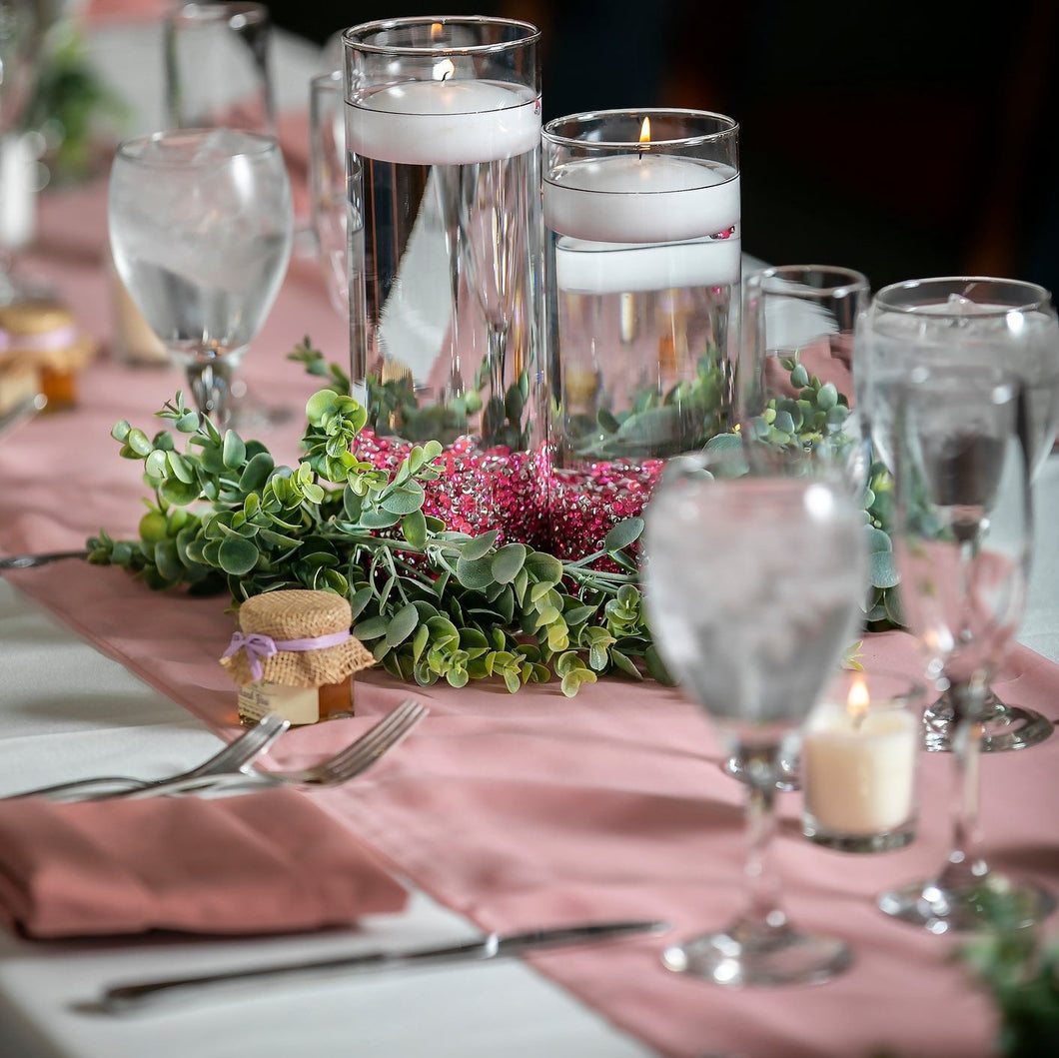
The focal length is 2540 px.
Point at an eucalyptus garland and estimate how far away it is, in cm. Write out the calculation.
Position in the image: (406, 548)
Edges: (88, 542), (888, 618)
Size in the image = sqrt((888 - 88)^2 + (618 - 542)^2) = 804 px
True size ≈ 39.1 cm
Depth = focal length * true size / size in the image = 2540 * 39.1 / 804 = 123.5 cm
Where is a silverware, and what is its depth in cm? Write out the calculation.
Position in the image: (359, 963)
Edges: (101, 1001), (668, 924)
Size in the image = sqrt((668 - 101)^2 + (1001 - 924)^2) = 572 px
True size ≈ 21.4 cm
Depth = focal length * true size / size in the image = 2540 * 21.4 / 572 = 95.0 cm
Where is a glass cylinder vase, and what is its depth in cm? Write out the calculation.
Position in the image: (449, 253)
Edges: (433, 20), (466, 529)
Size in the image = sqrt((466 - 433)^2 + (529 - 20)^2) = 510 px
True size ≈ 24.7 cm
Depth = focal length * true size / size in the image = 2540 * 24.7 / 510 = 123.0 cm
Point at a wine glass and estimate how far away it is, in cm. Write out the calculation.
Position in the image: (753, 655)
Edges: (748, 448), (761, 982)
Size in the image = sqrt((761 - 748)^2 + (982 - 448)^2) = 534 px
True size ≈ 18.9 cm
Depth = focal length * true size / size in the image = 2540 * 18.9 / 534 = 89.9 cm
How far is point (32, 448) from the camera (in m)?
1.580
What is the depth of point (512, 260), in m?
1.236
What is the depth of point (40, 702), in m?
1.213
